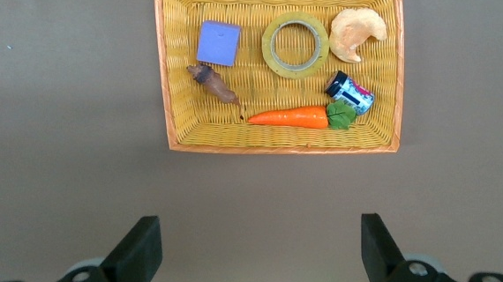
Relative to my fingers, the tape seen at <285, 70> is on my right.
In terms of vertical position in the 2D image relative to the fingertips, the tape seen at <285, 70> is further up.
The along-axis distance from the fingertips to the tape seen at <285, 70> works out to 41.8 centimeters.
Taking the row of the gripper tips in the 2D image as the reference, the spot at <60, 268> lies below it.
